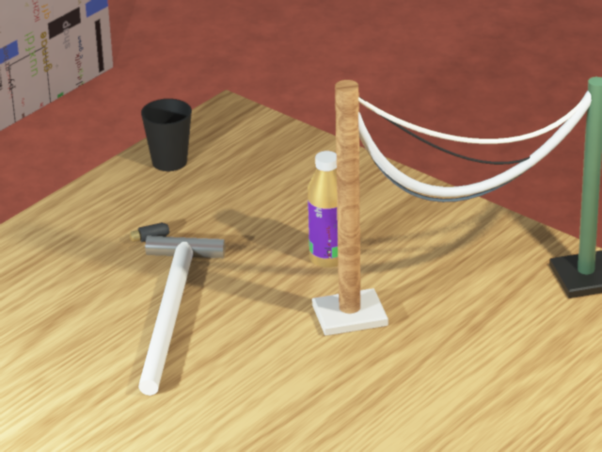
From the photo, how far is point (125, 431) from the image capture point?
2.838 m

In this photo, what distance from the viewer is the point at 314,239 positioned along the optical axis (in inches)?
122.49

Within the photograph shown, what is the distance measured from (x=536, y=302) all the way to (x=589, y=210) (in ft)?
0.479

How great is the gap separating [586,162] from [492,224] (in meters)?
0.266

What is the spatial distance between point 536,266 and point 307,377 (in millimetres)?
402

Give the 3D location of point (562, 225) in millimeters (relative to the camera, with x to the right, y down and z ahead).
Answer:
(521, -1, 4452)

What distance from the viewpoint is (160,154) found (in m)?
3.325

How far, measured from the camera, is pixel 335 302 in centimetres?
303.3

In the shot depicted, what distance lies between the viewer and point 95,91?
4.930 m

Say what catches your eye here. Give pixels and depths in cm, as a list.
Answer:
- bottle [324, 212]: 307.7 cm
- cup [167, 133]: 329.6 cm

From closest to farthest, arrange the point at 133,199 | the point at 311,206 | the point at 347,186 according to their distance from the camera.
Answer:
the point at 347,186 < the point at 311,206 < the point at 133,199

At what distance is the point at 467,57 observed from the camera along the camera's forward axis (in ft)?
16.456

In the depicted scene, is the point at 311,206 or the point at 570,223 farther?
the point at 570,223

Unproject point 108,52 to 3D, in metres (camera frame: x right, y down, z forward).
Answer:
(-0.428, -0.386, 4.980)

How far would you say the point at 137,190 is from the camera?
330.3cm

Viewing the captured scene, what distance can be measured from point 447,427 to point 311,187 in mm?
426

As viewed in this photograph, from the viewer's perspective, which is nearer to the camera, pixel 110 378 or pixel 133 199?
pixel 110 378

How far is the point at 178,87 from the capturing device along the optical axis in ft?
16.202
